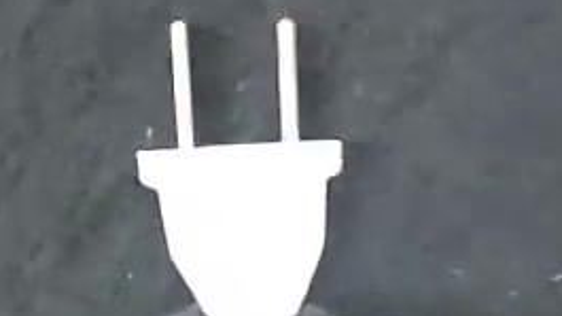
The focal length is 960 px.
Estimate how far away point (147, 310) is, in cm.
12.4
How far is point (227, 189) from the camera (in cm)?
11.8
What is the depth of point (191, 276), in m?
0.12
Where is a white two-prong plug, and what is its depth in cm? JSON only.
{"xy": [240, 215], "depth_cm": 11.9}
